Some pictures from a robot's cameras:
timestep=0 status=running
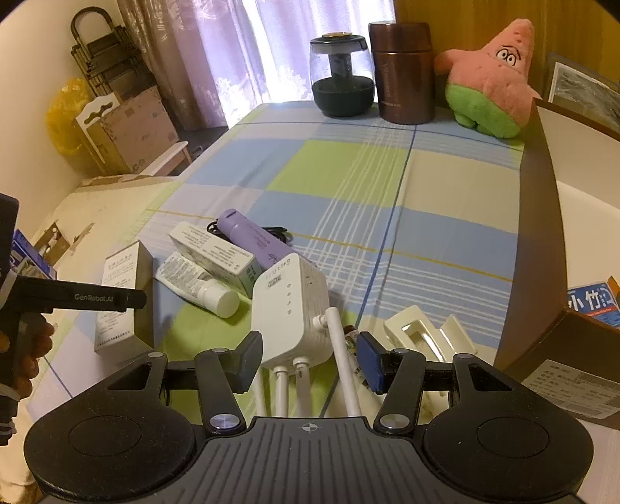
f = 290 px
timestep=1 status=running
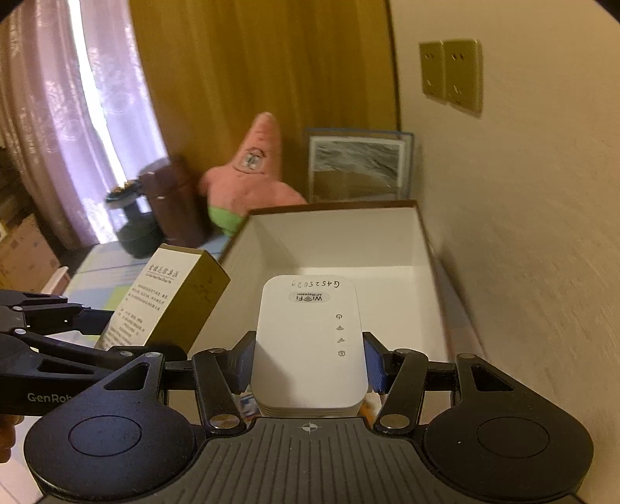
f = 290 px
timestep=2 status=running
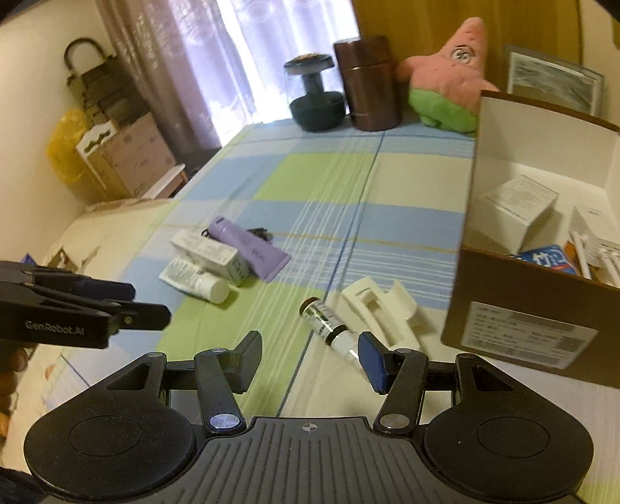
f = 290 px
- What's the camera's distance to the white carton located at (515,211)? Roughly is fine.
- 21 cm
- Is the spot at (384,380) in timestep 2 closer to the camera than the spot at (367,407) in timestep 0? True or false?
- true
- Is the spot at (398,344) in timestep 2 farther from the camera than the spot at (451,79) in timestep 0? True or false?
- false
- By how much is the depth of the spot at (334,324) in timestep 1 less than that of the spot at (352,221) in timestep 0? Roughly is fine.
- 19 cm
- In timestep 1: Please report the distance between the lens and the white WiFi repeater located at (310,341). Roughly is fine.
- 13 cm
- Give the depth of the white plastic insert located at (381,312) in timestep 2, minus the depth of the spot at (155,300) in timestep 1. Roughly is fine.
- 7 cm
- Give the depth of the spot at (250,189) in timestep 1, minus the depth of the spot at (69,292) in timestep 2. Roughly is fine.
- 33 cm
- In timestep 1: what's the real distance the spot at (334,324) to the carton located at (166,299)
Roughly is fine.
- 11 cm
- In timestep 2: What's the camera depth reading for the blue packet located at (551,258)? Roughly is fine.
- 21 cm
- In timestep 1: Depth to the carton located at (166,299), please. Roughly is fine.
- 17 cm
